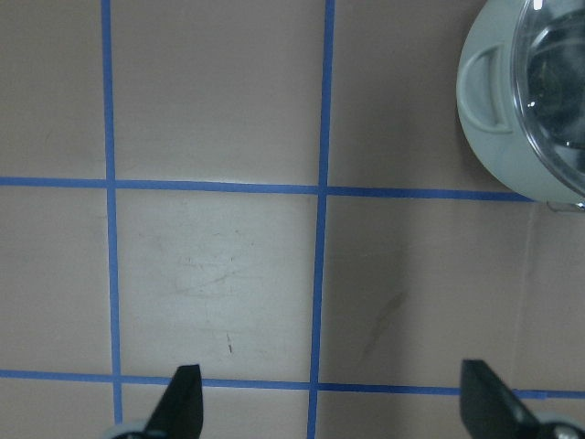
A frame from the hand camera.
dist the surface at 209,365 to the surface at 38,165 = 30.5 centimeters
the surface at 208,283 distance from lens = 49.6 centimeters
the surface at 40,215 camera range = 48.6 centimeters
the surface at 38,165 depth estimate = 47.7 centimeters
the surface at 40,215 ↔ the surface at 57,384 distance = 21.1 centimeters
